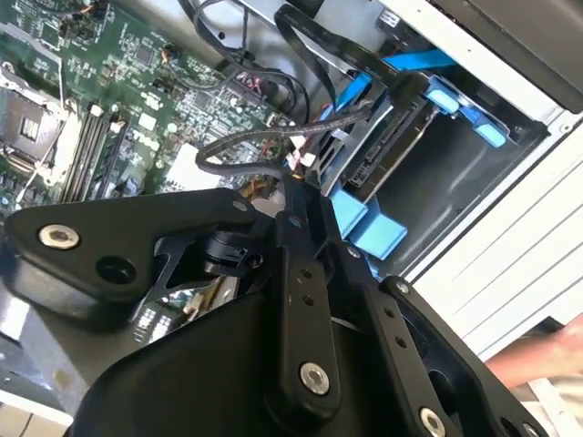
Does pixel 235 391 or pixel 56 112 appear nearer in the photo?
pixel 235 391

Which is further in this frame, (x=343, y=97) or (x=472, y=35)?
(x=343, y=97)

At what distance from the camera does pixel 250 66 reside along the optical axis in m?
0.30

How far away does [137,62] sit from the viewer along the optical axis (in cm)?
31.1

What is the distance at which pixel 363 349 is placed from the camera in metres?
0.09

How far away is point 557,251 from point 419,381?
0.41 metres

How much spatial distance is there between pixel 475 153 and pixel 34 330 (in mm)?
234

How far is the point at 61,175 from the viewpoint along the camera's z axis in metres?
0.37

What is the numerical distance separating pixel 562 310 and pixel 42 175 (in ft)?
2.41

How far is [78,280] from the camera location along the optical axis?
65mm

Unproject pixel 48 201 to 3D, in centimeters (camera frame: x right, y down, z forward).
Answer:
(-25.9, -1.6, 38.4)

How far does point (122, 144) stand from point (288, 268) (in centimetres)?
31.0

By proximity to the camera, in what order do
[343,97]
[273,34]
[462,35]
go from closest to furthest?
[462,35]
[343,97]
[273,34]

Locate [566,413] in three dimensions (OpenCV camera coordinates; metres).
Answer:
(0.434, 0.310, 0.563)

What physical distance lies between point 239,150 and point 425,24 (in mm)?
218

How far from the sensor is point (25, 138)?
0.35 meters

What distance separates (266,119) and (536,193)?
0.911 feet

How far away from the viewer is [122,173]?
36.1 cm

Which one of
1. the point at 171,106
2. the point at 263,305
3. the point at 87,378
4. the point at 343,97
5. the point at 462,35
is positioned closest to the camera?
the point at 87,378

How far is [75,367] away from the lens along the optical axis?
6.2 cm

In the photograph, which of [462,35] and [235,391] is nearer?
[235,391]

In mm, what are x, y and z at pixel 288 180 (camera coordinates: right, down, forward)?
(-1, -16, 158)

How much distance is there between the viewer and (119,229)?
0.265ft
